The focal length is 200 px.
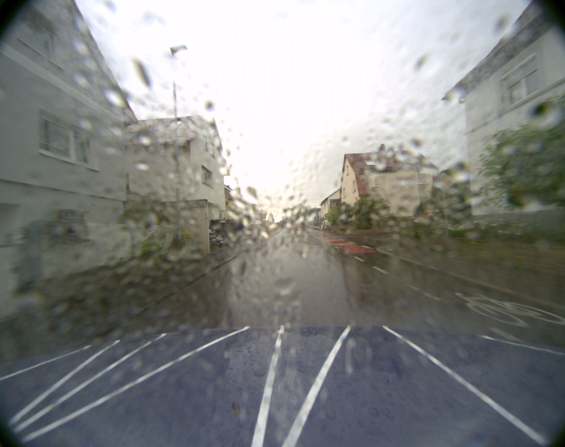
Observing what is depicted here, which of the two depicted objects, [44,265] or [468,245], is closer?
[44,265]

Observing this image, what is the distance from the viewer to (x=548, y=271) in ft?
15.0

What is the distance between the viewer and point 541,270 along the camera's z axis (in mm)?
4723

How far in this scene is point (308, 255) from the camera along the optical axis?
401 inches

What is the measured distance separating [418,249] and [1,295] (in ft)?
40.7

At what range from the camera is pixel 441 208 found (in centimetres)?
1004

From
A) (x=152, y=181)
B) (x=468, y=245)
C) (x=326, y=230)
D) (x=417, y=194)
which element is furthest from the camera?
(x=326, y=230)

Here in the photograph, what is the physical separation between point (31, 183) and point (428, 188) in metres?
29.4

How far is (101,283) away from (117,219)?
3.66 m

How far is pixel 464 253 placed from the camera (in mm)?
6861

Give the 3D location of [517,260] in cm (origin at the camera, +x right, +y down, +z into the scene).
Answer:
(616, 92, 523)

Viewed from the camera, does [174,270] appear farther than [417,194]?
No

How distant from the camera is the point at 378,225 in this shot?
20161 millimetres

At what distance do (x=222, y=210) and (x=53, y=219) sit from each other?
42.1 feet

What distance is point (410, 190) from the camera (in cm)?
2302

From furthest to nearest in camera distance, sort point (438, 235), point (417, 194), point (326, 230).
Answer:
1. point (326, 230)
2. point (417, 194)
3. point (438, 235)

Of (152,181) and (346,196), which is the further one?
(346,196)

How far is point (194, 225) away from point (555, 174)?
12120 millimetres

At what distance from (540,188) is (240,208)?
40.1 metres

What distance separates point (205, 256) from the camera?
10168 mm

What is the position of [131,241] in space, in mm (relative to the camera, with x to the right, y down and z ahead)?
(-4201, 424, 5487)

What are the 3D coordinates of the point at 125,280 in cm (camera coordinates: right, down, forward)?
(-408, 141, 510)

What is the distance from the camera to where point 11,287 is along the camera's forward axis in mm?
3161
